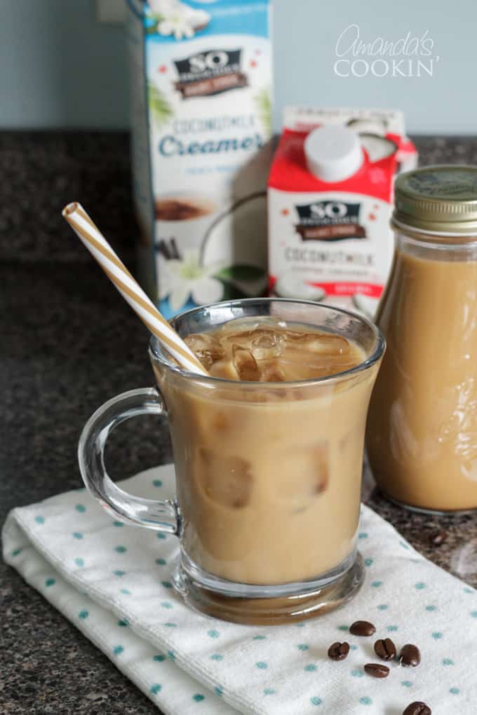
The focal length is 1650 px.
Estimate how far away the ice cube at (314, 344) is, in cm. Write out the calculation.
Endpoints: (287, 339), (350, 347)
Real size: about 2.3 cm
Size in the image = sqrt((350 - 287)^2 + (347 - 339)^2) = 64 px
Distance from the camera = focal length * real size / size in the image = 1650 * 2.3 / 64 = 59.3 cm
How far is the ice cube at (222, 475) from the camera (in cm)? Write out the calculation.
Endpoints: (227, 455), (227, 507)
Real size: about 1.8 cm
Size in the image = 507 - 455 = 52 px
Distance from the camera = focal length * real size / size in the image = 1650 * 1.8 / 52 = 57.1 cm
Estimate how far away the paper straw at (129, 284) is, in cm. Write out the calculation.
Endpoints: (67, 205), (196, 373)
Real size: about 7.3 cm
Size in the image = sqrt((196 - 67)^2 + (373 - 205)^2) = 212 px
Distance from the camera = focal length * real size / size in the image = 1650 * 7.3 / 212 = 56.8 cm
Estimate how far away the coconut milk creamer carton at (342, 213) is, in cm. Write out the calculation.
Endpoints: (367, 110), (367, 317)
Real size: about 10.0 cm
Size in the image = 317 - 110 = 207 px
Distance from the camera = focal length * real size / size in the image = 1650 * 10.0 / 207 = 79.7 cm
